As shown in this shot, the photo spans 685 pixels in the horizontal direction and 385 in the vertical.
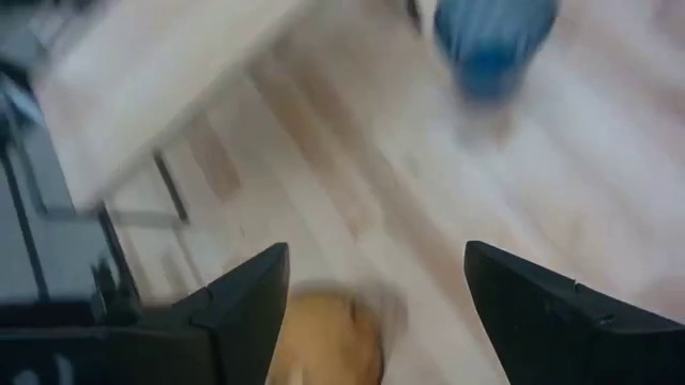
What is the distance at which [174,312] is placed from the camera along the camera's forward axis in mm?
62

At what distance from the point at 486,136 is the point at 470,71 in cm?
9.7

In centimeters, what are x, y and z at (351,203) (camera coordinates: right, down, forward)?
(1.0, 1.1, 40.0)

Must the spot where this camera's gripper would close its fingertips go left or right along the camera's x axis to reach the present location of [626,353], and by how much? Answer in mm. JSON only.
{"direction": "right", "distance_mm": 33}

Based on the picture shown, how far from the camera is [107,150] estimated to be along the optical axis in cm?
34.2

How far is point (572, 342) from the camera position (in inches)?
2.49

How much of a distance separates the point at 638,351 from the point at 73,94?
0.485 meters

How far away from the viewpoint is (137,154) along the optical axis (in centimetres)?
32.7

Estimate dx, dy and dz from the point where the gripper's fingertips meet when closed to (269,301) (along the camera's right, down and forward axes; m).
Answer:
(-0.029, 0.008, -0.025)

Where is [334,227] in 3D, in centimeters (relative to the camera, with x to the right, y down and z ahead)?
(-1.0, 3.9, 40.4)

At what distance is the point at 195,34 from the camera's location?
32.1 centimetres

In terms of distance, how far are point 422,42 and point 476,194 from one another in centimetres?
18.4

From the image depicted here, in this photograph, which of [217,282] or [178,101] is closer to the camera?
[217,282]

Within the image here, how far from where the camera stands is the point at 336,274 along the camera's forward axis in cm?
39.6

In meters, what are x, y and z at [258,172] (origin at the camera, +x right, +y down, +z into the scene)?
(-0.110, -0.027, 0.451)

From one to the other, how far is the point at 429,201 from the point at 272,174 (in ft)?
0.653

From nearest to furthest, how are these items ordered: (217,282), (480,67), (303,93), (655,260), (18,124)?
(217,282) < (480,67) < (655,260) < (303,93) < (18,124)

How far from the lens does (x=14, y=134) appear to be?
66.0 cm

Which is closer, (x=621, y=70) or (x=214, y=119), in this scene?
(x=621, y=70)

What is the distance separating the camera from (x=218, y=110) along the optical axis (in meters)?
0.487

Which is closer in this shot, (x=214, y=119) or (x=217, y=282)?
(x=217, y=282)

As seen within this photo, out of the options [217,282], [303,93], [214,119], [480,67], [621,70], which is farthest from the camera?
[214,119]

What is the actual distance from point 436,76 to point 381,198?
0.148 m

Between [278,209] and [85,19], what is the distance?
30.5 cm

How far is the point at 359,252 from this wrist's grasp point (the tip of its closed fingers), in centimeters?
28.5

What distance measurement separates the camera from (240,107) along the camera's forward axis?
475mm

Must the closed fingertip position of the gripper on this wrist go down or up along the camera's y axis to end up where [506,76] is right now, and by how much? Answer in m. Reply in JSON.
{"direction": "up", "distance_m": 0.114}
